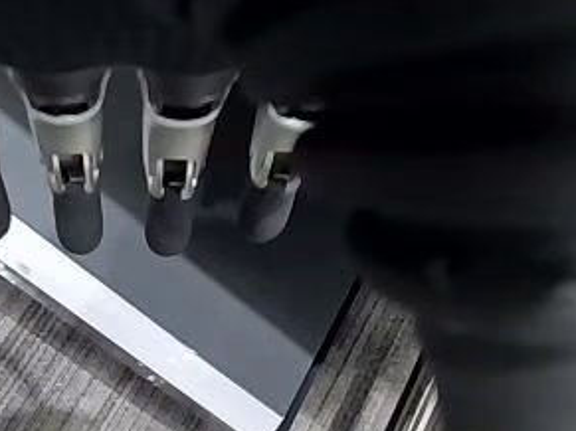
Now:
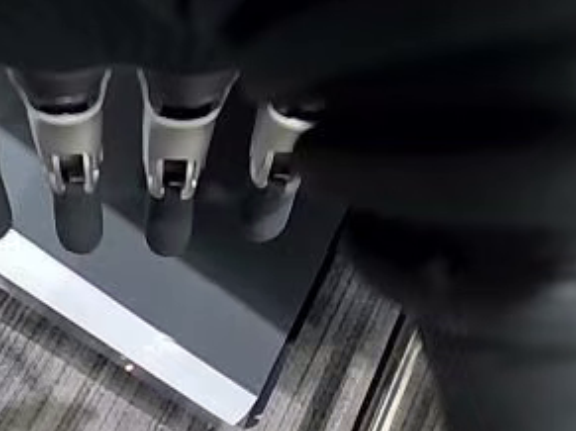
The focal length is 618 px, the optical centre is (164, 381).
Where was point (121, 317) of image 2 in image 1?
[153, 334]
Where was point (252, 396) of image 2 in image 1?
[277, 416]
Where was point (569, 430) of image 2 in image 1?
on the gripper
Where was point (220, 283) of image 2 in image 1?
[250, 304]
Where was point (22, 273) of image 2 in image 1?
[60, 288]
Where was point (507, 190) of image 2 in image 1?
on the gripper
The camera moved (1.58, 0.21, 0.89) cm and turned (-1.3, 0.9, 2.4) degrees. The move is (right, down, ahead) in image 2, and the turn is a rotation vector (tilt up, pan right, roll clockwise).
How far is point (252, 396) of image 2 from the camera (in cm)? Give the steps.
Same point in image 1: (277, 416)
Lens distortion: small
Without the rotation = (277, 416) rotated by (1.3, -0.9, -2.4) degrees = (268, 397)
Disparity in x = 268 - 252 = 16 px
Pixels from centre = 268 - 164 = 104 px
Depth = (focal length · move right - pixels from centre · move ahead) / disparity = (618 · 1.58 - 104 · 0.89) / 16 = (976.44 - 92.56) / 16 = 883.88 / 16 = 55.2 cm
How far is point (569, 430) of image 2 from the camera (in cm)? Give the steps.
Same point in image 1: it moves with the camera, so can't triangulate
Depth by eye ≈ 5.2 cm
